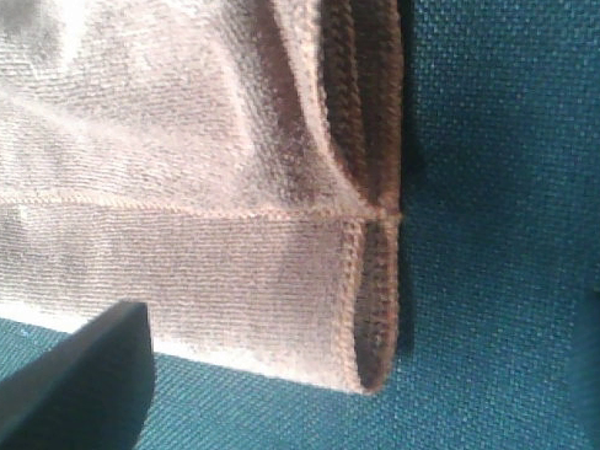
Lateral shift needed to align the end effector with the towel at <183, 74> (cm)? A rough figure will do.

left by 4 cm

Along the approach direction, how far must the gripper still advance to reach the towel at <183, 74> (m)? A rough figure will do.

0.03 m

